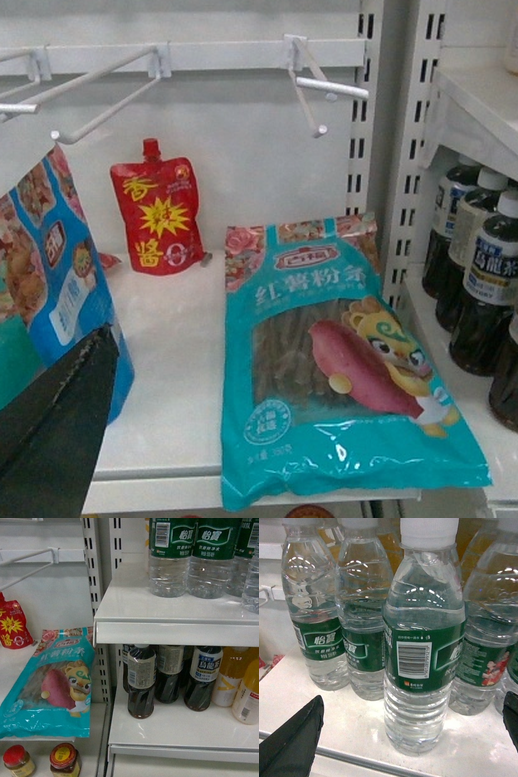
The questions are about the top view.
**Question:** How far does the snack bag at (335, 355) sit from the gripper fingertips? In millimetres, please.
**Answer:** about 362 millimetres

